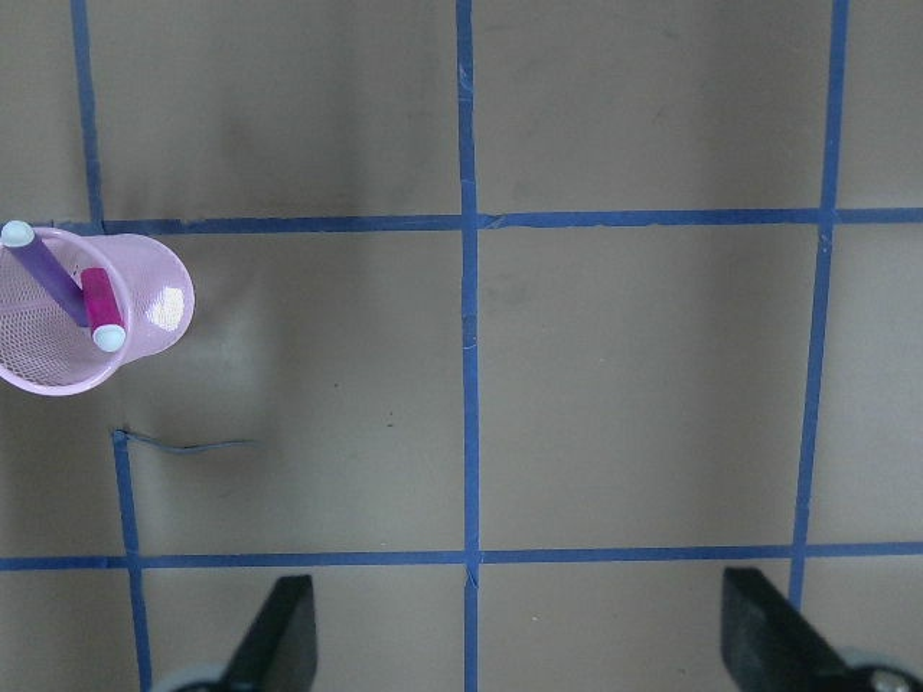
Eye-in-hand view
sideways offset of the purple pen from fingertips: Left by 23.5 centimetres
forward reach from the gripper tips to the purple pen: 18.3 centimetres
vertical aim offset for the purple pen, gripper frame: Up by 9.2 centimetres
